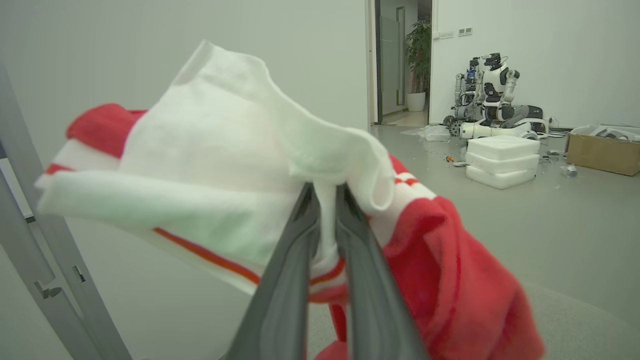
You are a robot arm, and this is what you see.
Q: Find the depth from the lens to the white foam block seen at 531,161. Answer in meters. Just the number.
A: 1.846
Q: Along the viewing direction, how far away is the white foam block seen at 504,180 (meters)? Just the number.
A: 1.798
